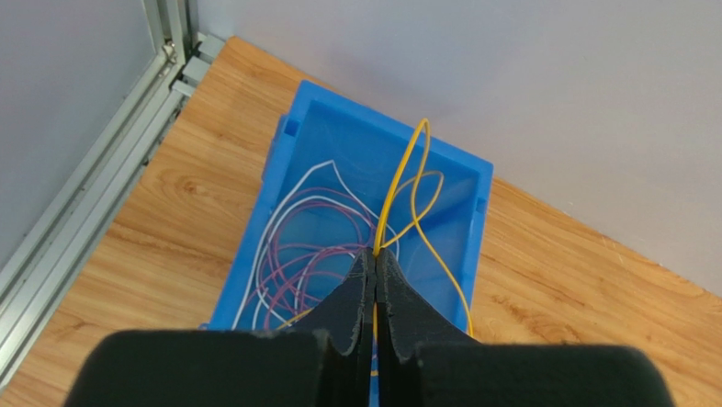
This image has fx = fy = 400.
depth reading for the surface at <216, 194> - 336 millimetres
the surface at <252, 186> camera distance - 347 millimetres
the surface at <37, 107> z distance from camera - 275 millimetres
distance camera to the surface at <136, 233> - 309 millimetres
